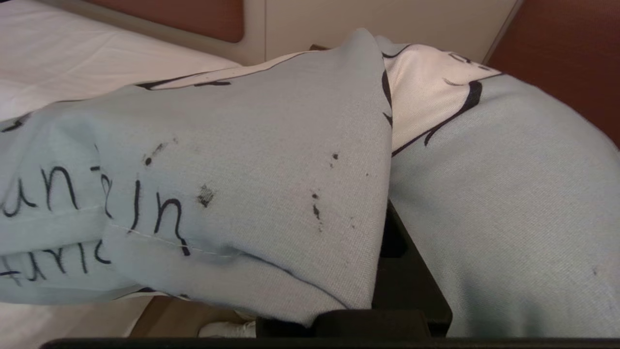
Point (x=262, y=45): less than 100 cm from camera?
yes
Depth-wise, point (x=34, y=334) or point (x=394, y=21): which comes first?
Point (x=34, y=334) sits closer.
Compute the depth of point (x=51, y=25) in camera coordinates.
I'd say 85.9 cm.
